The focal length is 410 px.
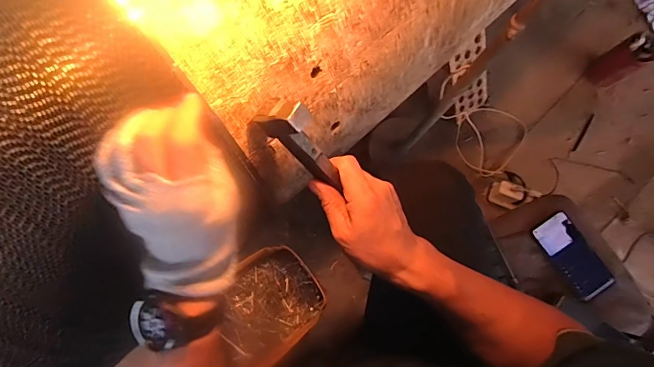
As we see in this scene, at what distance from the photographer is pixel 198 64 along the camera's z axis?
35.5 cm

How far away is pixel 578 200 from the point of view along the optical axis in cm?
99.5

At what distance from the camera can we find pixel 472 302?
0.41 metres

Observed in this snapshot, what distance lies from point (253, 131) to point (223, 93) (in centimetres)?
5.0

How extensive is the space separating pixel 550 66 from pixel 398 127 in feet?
1.37

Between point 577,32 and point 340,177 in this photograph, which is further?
point 577,32

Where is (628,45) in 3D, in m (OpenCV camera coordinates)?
(0.686, -0.315, 0.946)

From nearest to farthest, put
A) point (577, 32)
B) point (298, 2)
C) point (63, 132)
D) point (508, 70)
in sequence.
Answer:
point (63, 132), point (298, 2), point (508, 70), point (577, 32)

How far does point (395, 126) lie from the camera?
98.6 centimetres

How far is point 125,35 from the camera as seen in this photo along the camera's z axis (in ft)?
1.06

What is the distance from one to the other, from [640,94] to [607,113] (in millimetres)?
99

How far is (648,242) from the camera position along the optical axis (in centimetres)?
97.4

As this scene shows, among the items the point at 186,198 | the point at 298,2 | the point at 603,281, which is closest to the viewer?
the point at 186,198

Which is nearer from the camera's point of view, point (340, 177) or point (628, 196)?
point (340, 177)

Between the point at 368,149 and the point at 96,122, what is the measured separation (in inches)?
27.40

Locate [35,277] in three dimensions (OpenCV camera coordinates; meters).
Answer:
(-0.252, 0.081, 0.345)

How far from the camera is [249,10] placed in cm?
36.3

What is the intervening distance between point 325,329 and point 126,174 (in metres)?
0.70

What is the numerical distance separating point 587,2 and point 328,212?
1102 mm

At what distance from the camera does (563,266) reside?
29.27 inches

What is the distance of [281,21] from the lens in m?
0.38

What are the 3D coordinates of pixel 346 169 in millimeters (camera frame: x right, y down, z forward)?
(18, -14, 404)
